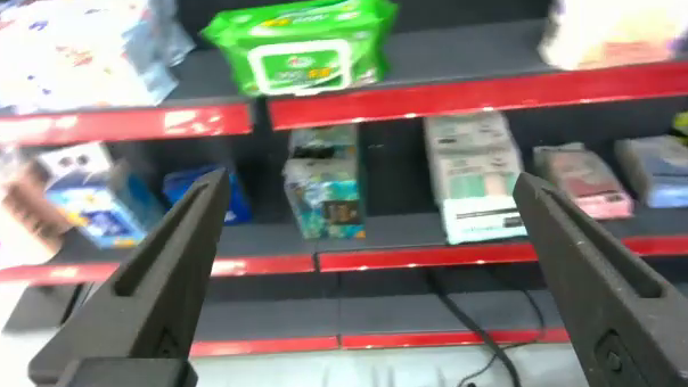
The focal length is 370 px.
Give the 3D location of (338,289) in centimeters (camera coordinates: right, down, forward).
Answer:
(-1.3, 28.6, 111.8)

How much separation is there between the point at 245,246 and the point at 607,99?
0.695 m

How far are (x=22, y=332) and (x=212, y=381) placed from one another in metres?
0.858

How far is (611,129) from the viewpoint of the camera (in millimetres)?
901

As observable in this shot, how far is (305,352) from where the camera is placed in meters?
1.114

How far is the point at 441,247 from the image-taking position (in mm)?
761

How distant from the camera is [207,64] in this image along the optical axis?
574mm

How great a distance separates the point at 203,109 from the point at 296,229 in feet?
1.288

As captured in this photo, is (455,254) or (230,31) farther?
(455,254)

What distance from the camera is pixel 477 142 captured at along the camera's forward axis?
0.804 meters

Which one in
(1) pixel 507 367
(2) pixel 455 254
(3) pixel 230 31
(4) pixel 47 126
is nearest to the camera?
(3) pixel 230 31

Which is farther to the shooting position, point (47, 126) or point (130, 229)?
point (130, 229)

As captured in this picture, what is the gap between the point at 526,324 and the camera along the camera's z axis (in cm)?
100.0

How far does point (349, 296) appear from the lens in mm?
1101

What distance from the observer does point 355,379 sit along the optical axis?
1.051 metres

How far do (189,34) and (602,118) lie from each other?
0.908m

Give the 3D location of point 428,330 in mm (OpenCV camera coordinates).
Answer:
(232, 372, 1015)
